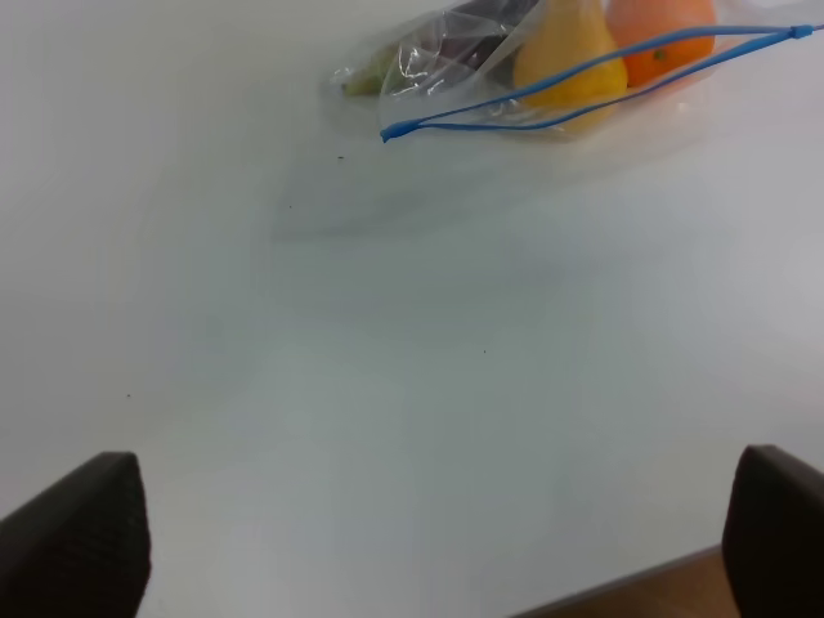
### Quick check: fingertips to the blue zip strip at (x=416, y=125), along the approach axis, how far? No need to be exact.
Estimated 0.41 m.

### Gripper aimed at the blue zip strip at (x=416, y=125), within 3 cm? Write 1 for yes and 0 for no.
1

